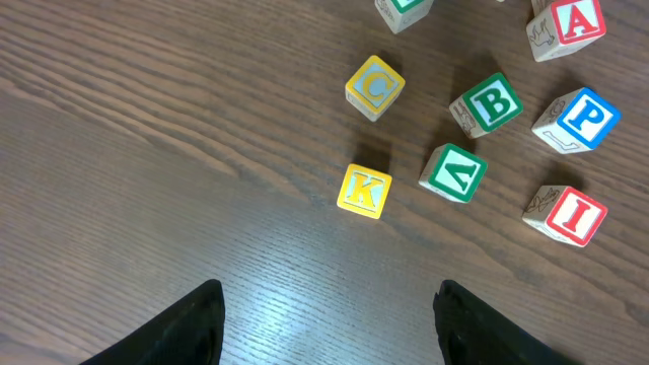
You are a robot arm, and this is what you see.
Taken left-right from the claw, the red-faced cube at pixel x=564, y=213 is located 15.3 centimetres right.
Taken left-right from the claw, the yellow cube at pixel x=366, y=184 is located 2.7 centimetres right.
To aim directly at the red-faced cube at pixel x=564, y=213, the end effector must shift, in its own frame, down.
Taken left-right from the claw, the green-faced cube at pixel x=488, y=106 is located 10.5 centimetres right.
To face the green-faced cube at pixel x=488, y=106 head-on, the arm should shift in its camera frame up.
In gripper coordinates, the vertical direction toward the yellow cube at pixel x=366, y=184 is down.
